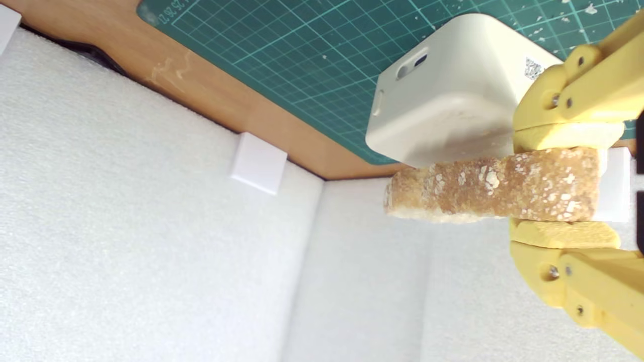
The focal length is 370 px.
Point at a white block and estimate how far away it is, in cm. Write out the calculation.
Pixel: (260, 159)
Edges: (236, 153), (282, 173)
Size in the image = √((282 − 236)² + (173 − 153)²) = 50 px
Actual size ≈ 7.8 cm
Distance from the camera = focal length × actual size ÷ size in the image = 370 × 7.8 ÷ 50 = 57.7 cm
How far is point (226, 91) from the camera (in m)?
0.42
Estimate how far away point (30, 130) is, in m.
0.38
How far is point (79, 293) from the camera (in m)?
0.40
